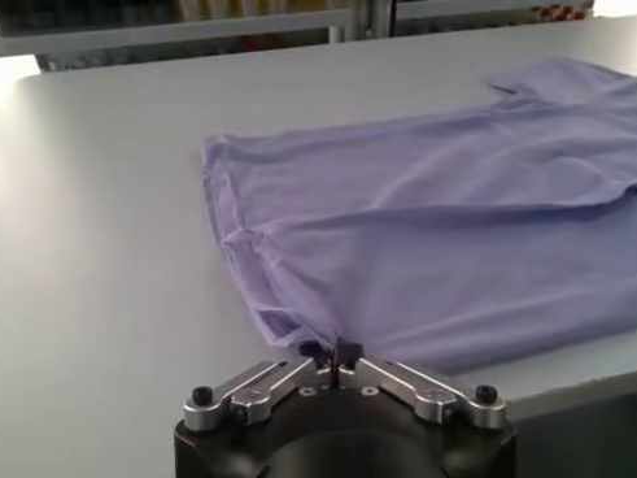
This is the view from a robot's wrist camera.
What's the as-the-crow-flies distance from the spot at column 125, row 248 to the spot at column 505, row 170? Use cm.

32.3 cm

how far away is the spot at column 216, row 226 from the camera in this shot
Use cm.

33.3 cm

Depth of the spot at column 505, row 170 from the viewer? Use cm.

37.9 cm

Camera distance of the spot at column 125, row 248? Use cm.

32.5 cm

